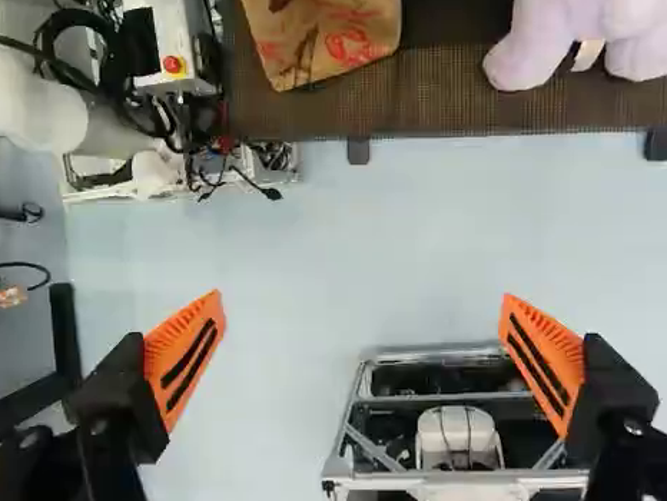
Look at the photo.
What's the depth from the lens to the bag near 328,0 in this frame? From the lens, the bag near 328,0 is about 29.4 centimetres away.
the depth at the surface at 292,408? The surface at 292,408 lies at roughly 128.5 centimetres from the camera.
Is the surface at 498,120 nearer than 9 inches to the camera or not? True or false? False.
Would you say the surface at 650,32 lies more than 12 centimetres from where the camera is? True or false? True.
